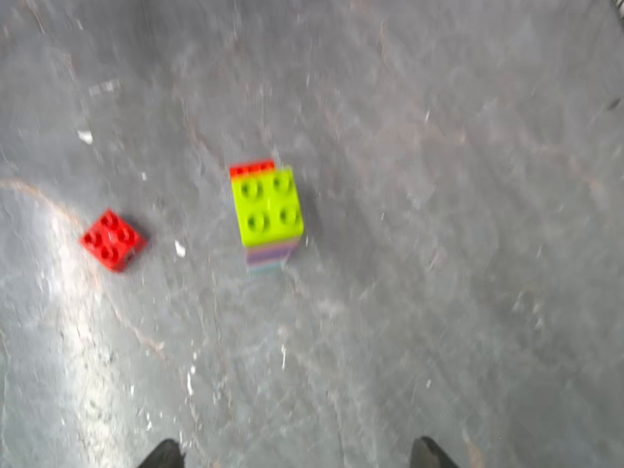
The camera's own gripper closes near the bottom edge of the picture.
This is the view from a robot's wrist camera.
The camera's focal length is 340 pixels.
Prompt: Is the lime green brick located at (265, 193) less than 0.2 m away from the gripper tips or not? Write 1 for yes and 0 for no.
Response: 1

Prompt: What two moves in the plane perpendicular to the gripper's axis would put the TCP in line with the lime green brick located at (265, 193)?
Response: left by 0.018 m and up by 0.035 m

